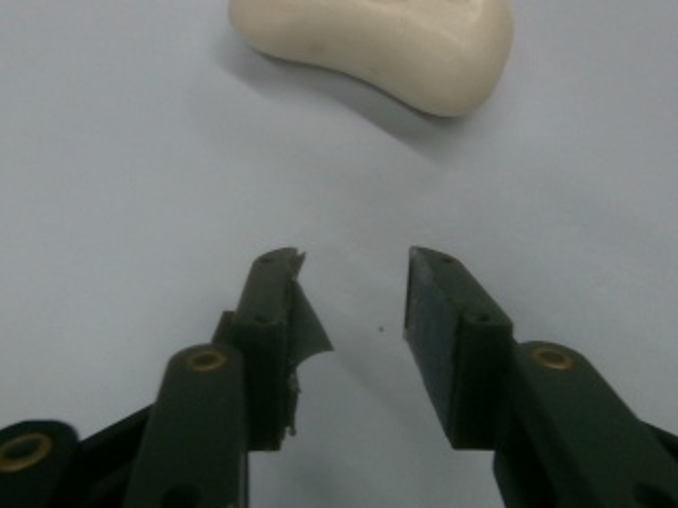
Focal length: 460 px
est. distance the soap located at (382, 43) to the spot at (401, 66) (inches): 0.4
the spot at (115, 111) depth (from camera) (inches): 6.4
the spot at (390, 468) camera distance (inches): 5.3
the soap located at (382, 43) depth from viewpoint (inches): 5.9
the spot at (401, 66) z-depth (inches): 6.0
